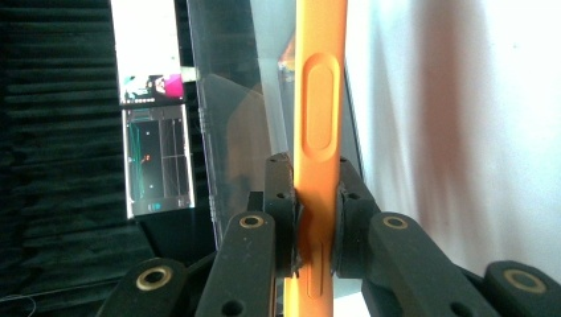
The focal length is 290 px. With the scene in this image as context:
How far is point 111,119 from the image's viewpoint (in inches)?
66.85

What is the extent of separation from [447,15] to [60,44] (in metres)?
2.21

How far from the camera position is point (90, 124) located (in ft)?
5.52

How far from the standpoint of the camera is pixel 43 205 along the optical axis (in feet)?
5.31

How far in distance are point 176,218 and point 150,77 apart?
71.8 cm

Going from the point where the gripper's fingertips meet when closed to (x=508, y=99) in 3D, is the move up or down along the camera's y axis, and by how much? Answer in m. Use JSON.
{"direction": "up", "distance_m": 0.028}

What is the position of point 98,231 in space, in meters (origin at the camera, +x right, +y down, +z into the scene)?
(-1.043, 0.420, 1.634)

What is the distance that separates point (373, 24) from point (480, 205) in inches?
4.38

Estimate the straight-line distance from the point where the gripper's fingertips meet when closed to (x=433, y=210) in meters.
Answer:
0.07

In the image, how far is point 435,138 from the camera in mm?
130

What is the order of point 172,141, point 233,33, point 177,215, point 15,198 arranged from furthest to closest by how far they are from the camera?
point 15,198 → point 172,141 → point 177,215 → point 233,33

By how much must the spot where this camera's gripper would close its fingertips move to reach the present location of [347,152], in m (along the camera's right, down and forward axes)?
(0.037, -0.012, 0.086)

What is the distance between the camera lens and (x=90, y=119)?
66.34 inches

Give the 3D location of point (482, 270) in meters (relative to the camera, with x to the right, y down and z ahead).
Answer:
(0.082, 0.045, 0.116)

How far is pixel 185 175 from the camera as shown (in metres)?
1.40

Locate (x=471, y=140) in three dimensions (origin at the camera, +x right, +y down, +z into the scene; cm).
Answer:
(7.6, -0.7, 11.3)

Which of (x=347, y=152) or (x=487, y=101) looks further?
(x=347, y=152)

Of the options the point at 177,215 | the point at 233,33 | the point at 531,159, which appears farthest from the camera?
the point at 177,215

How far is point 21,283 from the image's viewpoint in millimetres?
1567

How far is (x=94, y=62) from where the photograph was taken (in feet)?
5.65

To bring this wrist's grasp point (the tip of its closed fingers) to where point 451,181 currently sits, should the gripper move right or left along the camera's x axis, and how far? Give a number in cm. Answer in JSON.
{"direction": "right", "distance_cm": 6.5}

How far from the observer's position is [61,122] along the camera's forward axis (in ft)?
5.47

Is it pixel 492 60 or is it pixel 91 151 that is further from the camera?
pixel 91 151

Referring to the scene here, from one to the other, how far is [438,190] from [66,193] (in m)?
2.00

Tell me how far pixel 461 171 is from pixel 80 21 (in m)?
2.25

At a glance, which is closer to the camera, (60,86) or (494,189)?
(494,189)

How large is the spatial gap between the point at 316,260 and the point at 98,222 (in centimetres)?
191.4
